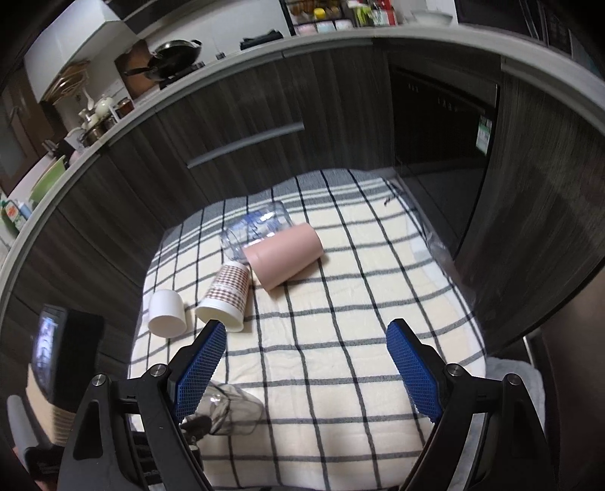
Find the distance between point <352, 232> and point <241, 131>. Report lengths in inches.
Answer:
31.9 inches
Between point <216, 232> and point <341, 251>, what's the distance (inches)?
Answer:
11.2 inches
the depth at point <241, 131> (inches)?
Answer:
35.1 inches
